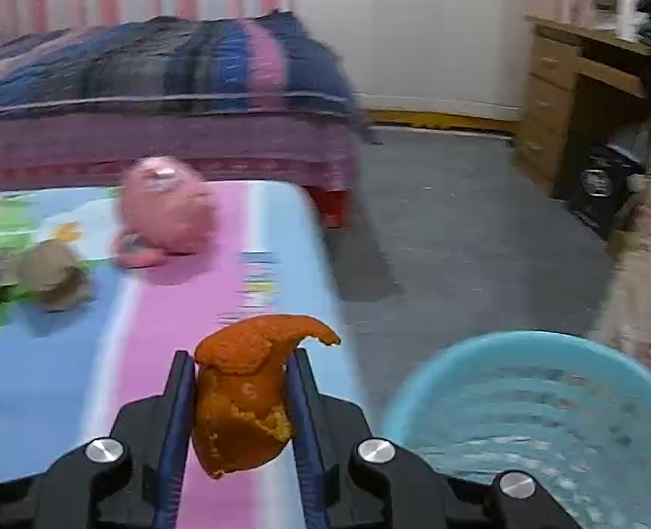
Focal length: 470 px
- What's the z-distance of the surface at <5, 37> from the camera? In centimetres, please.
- 226.5 cm
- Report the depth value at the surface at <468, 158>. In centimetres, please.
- 220.5 cm
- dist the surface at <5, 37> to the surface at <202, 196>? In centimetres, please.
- 302.4 cm
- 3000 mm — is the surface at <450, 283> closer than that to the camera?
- yes
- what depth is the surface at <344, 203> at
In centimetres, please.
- 122.8 cm
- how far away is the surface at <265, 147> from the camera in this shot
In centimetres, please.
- 111.6 cm
